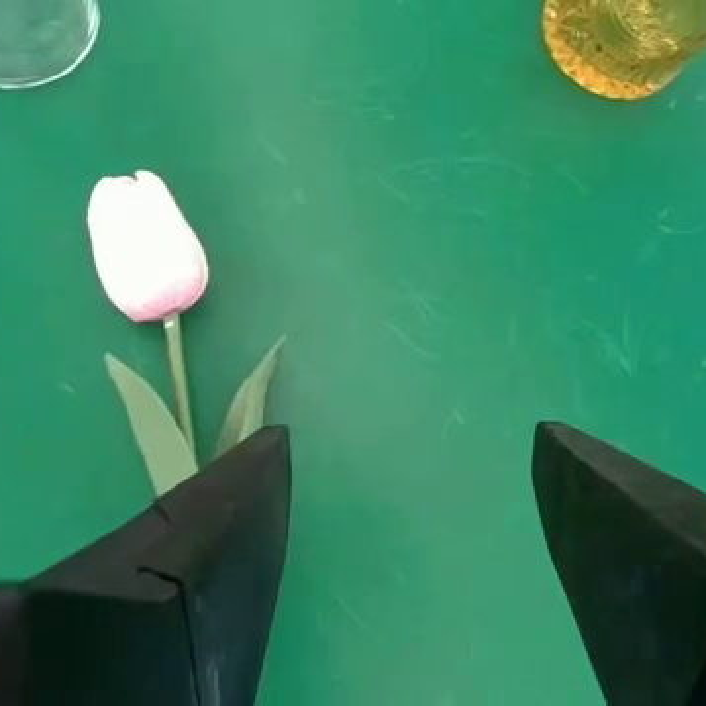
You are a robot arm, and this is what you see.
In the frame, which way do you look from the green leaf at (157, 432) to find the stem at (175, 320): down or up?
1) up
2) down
1

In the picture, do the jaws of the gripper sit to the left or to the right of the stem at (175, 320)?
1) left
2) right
2

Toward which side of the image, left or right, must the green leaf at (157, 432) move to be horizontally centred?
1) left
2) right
2

